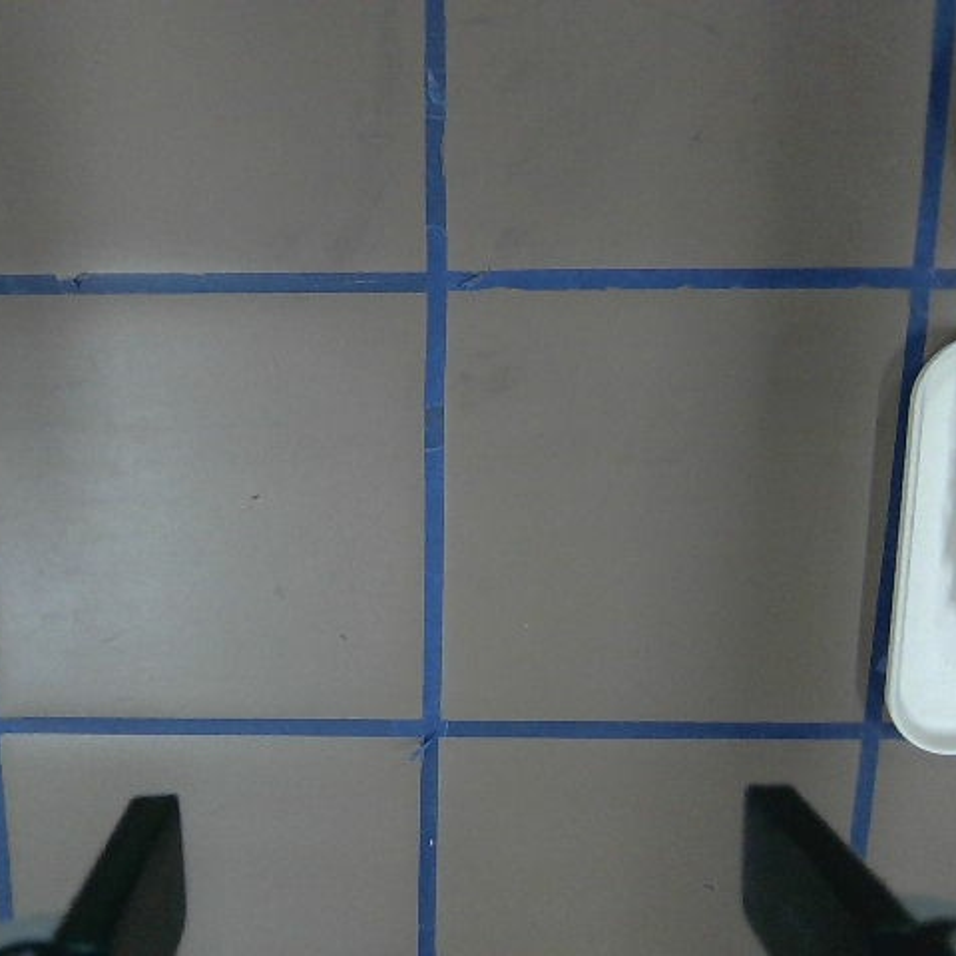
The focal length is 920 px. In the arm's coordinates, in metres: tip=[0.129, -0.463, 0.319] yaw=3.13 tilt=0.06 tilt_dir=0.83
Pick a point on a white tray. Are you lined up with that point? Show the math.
White tray: at (953, 696)
Where the gripper would land: (438, 504)
Offset right in the image: about 0.275 m
Offset up in the image: about -0.107 m
Image right, in the arm's axes = (cos(yaw), sin(yaw)) = (cos(3.13), sin(3.13)) = (-1.000, 0.012)
Image up, in the arm's axes = (-sin(yaw), cos(yaw)) = (-0.012, -1.000)
Move = offset right * image right + offset up * image up = 0.275 * (-1.000, 0.012) + (-0.107) * (-0.012, -1.000) = (-0.274, 0.110) m
Goal = tip + move = (0.129, -0.463) + (-0.274, 0.110) = (-0.145, -0.353) m
Distance to move = sqrt((-0.274)^2 + 0.110^2) = 0.295 m
Lined up (within 0.02 m)? 0.295 >= 0.02, so no
